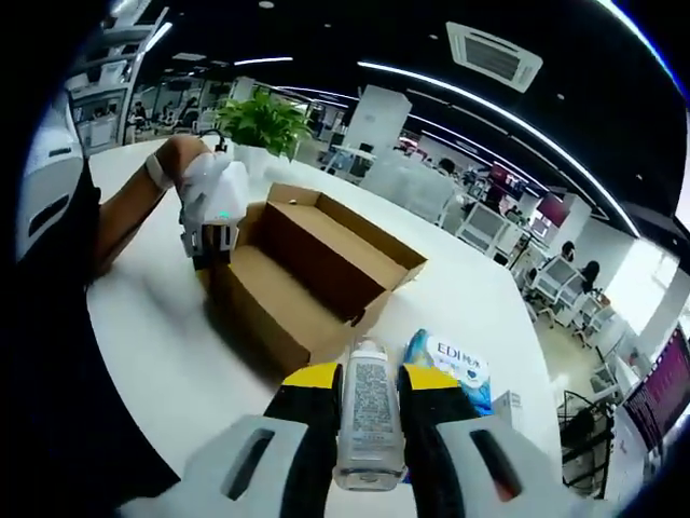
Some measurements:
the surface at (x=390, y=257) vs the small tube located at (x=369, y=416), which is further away The surface at (x=390, y=257)
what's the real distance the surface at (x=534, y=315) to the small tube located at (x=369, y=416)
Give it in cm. 329.0 cm
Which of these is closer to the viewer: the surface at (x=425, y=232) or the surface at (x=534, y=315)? The surface at (x=425, y=232)
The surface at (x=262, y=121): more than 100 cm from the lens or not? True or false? False
